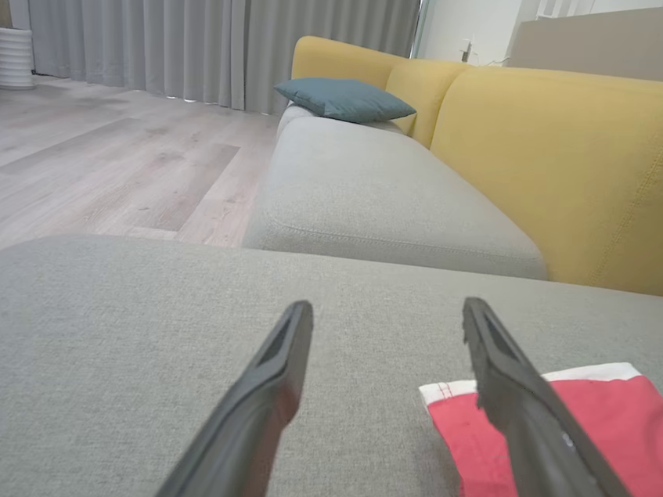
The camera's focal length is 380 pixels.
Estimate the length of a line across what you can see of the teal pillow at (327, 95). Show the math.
True size ≈ 64.6 cm
Edge pixels: (275, 86), (414, 112)
Size in the image = √((414 − 275)² + (112 − 86)²) = 141 px
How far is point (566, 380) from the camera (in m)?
0.241
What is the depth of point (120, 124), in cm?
213.7
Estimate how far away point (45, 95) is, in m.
2.403
